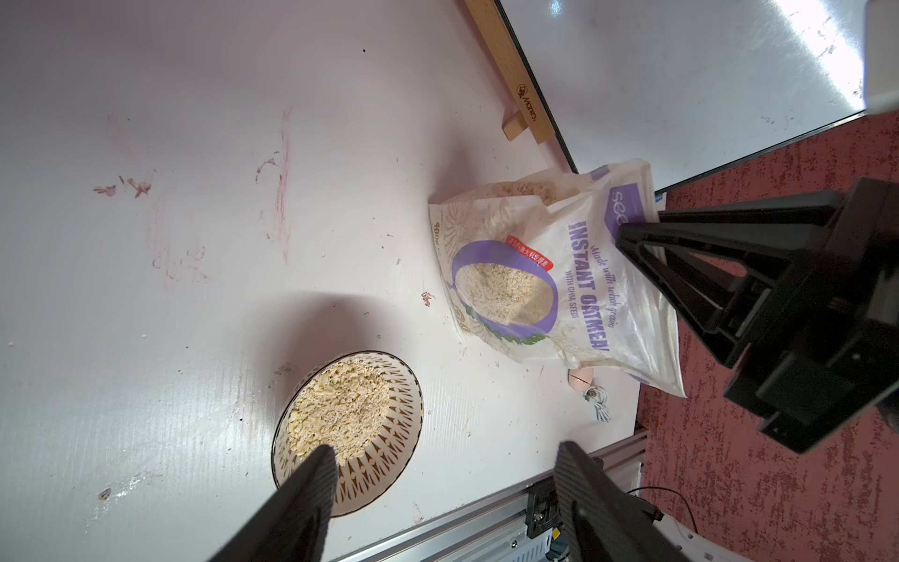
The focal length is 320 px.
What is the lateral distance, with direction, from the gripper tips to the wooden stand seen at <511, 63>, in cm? right by 6.3
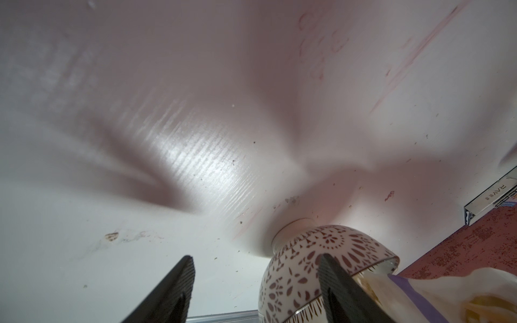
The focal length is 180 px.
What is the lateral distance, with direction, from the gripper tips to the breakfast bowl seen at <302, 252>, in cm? right by 3.1
